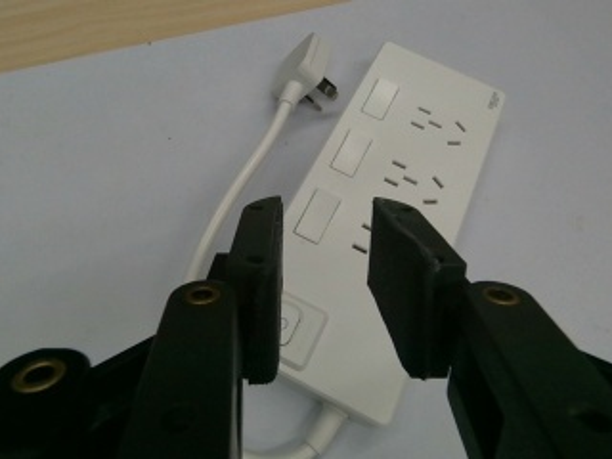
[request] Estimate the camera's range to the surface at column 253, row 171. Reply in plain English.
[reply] The surface at column 253, row 171 sits about 21.5 centimetres away.
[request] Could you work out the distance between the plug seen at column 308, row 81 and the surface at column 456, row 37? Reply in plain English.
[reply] Close to 14.5 centimetres.
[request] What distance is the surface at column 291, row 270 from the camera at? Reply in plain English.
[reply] 20.1 centimetres, roughly.
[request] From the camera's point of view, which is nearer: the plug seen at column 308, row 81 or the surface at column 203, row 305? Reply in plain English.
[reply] The surface at column 203, row 305 is nearer the lens.
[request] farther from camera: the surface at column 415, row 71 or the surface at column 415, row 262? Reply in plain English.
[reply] The surface at column 415, row 71 is further.
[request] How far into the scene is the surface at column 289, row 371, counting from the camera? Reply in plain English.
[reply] The depth is 18.3 centimetres.
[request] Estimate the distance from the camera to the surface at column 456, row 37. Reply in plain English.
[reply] The surface at column 456, row 37 sits about 31.6 centimetres away.
